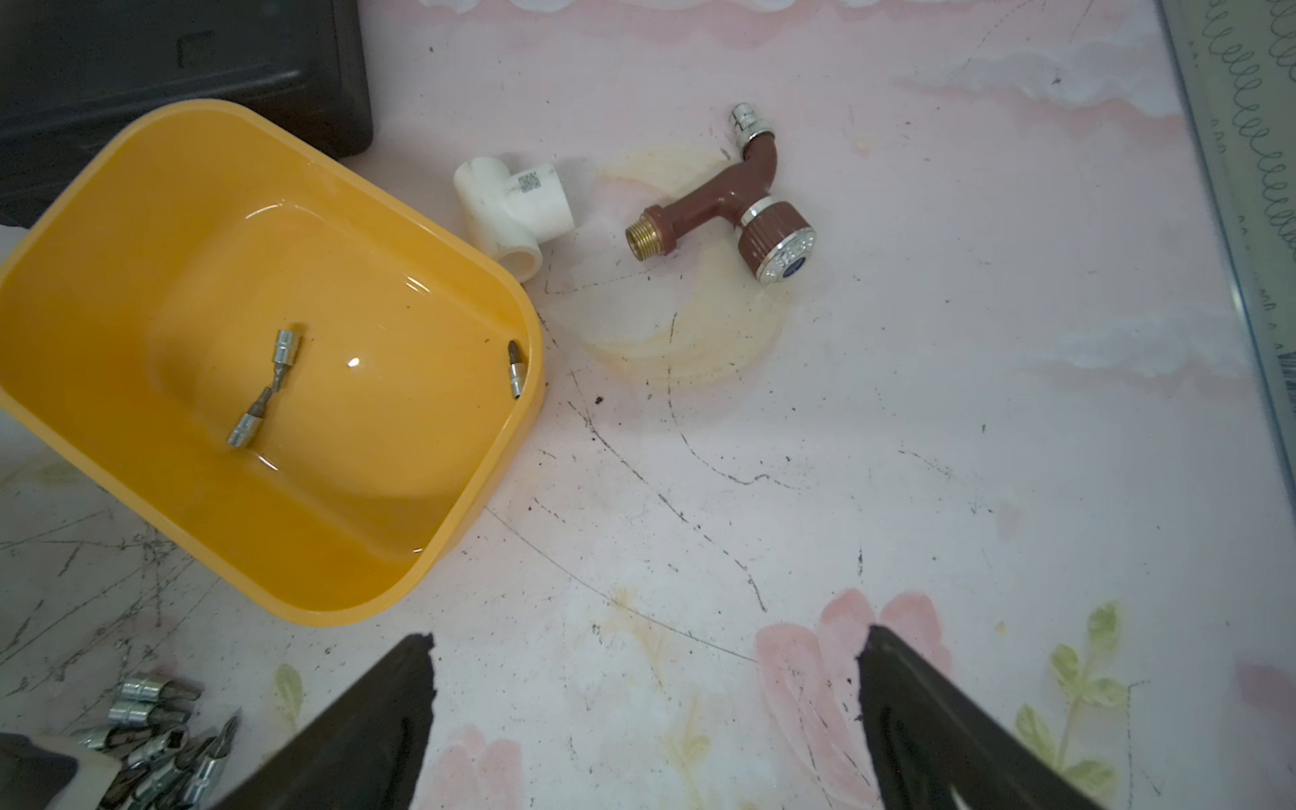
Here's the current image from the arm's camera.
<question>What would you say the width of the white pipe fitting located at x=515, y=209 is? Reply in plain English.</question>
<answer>For the white pipe fitting located at x=515, y=209, the width is 2.2 inches.</answer>
